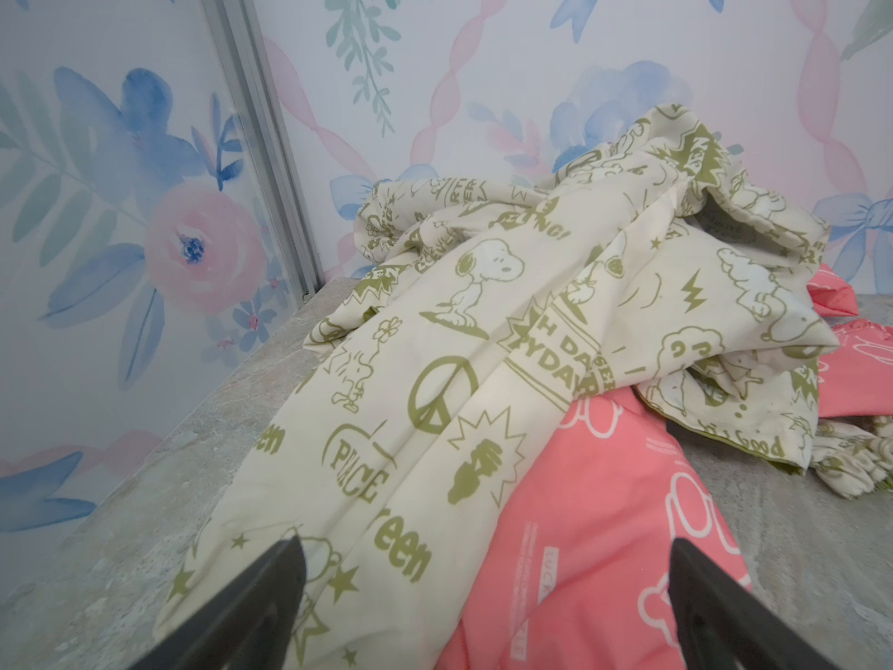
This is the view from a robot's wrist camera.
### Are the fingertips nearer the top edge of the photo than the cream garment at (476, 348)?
no

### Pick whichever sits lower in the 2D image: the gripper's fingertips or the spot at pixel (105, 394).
the gripper's fingertips

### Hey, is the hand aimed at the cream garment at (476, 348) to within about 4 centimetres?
yes

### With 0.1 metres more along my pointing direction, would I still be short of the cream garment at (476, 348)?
no

